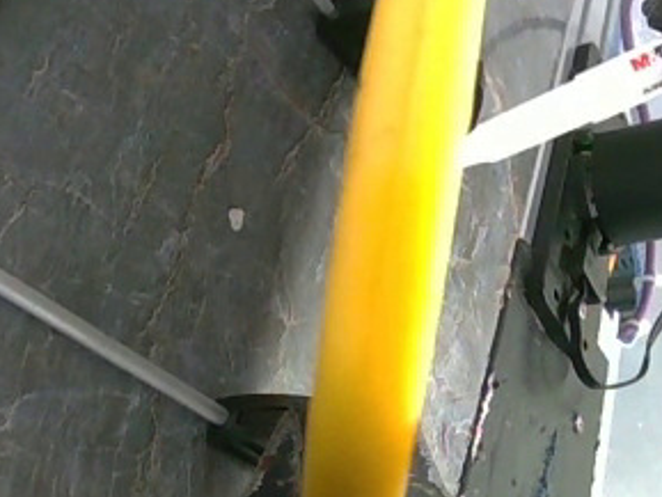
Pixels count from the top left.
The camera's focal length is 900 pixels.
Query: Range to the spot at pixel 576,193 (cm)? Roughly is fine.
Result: 47 cm.
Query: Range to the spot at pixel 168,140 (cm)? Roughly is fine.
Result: 25 cm.
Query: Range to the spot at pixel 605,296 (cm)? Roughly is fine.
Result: 46 cm.
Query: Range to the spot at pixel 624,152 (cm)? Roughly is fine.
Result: 46 cm.
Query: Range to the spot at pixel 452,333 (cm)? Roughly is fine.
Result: 36 cm.
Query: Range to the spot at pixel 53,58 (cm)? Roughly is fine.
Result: 22 cm.
